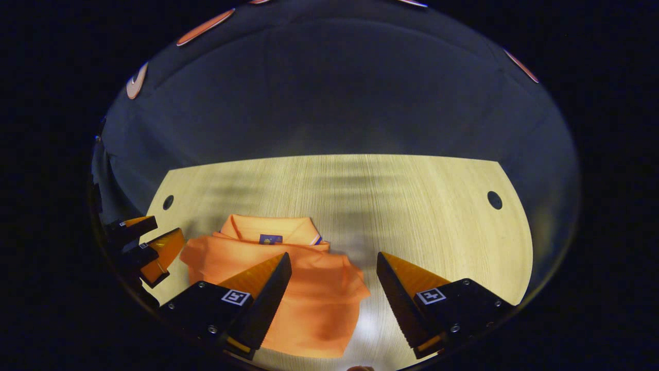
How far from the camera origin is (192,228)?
0.854ft

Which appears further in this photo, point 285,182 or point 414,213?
point 285,182

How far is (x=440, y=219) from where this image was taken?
0.247 meters

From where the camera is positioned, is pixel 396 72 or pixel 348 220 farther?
pixel 348 220

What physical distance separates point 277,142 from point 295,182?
9.7cm

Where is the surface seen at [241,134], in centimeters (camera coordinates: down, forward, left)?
(-11.7, 26.3, 16.7)

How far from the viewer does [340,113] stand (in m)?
0.223

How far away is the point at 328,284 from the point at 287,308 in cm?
7.8

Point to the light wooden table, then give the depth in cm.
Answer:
[422,206], 26.8 cm

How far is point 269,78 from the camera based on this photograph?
161 mm

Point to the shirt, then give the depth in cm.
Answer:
(308, 288), 19.0 cm

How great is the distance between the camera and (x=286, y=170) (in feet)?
1.129

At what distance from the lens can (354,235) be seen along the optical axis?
24.7 centimetres

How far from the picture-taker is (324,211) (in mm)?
279

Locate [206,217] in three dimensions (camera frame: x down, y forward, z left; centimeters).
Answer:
(6.7, 27.8, 26.7)

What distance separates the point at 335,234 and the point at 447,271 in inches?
8.08

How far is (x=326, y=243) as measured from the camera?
9.43 inches

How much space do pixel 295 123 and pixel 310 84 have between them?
0.271 feet

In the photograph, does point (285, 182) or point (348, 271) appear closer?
point (348, 271)
